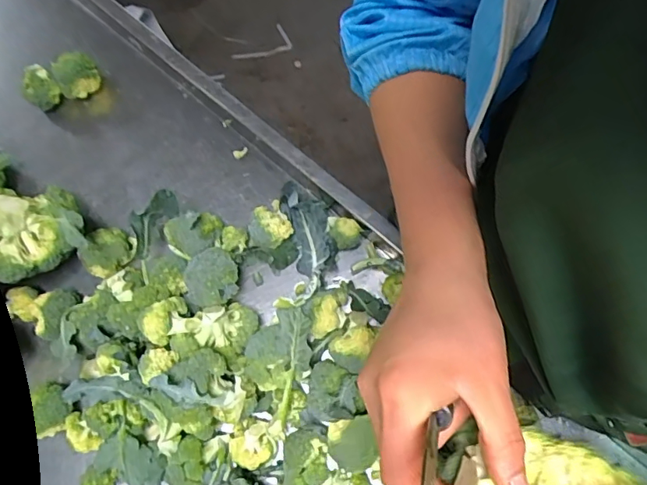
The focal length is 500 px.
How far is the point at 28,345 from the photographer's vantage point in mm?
591

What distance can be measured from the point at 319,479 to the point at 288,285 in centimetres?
21.8

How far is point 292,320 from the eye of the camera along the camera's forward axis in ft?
1.744

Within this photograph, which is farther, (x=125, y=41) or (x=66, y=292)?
(x=125, y=41)

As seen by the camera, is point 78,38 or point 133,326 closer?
point 133,326

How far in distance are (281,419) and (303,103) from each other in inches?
47.55

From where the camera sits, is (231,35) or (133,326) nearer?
(133,326)

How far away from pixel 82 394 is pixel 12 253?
0.549 feet

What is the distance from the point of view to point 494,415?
24.0cm

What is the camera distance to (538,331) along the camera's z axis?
11.39 inches

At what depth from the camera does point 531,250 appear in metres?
0.260

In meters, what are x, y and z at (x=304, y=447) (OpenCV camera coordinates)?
(-0.019, 0.207, 0.504)

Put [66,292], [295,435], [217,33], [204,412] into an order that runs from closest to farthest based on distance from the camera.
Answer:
1. [204,412]
2. [295,435]
3. [66,292]
4. [217,33]

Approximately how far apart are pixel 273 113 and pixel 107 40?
2.842 ft

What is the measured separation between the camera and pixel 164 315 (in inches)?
19.81

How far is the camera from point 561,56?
19.4 centimetres

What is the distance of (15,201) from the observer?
0.536 m

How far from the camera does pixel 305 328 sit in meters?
0.540

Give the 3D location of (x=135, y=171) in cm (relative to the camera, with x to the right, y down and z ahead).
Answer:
(-24.3, -9.2, 64.5)

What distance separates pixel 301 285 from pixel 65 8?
20.91 inches

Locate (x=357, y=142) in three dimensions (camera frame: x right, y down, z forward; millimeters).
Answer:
(102, -301, 1498)

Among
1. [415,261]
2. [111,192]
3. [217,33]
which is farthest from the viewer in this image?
[217,33]

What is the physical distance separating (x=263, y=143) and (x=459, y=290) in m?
0.429
